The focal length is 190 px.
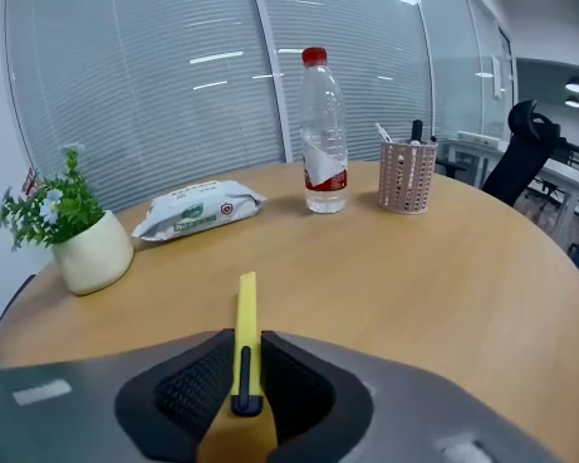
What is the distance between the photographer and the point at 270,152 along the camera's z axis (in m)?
0.77

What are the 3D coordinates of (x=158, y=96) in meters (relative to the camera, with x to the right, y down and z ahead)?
(-0.435, -0.495, 0.491)

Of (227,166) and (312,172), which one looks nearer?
(312,172)

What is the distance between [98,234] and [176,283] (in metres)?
0.12

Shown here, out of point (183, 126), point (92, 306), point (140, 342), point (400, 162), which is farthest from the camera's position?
point (183, 126)

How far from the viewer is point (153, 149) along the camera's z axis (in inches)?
22.07

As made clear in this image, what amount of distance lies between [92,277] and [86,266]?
0.02 metres

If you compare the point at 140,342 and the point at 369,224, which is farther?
the point at 369,224

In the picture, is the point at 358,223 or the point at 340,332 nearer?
the point at 340,332

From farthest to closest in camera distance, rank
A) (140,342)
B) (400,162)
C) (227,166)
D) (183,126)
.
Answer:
(227,166) → (183,126) → (400,162) → (140,342)

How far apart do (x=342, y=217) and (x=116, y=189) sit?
805mm

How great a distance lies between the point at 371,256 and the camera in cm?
19.4

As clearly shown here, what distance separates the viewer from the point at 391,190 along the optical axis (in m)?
0.27

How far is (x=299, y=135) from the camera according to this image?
2.525 ft

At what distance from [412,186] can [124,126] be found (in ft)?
2.77

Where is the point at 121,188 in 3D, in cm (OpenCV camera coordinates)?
(-64.5, -18.2, 55.3)

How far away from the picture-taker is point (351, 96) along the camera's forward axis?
2.557ft

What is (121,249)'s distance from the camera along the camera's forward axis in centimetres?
19.0

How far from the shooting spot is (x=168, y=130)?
0.56 m

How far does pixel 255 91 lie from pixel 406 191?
26.51 inches

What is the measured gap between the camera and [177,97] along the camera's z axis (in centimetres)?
52.4

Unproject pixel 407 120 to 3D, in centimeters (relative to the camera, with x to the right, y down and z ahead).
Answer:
(69.4, -62.4, 96.0)

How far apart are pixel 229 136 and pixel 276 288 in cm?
69.3
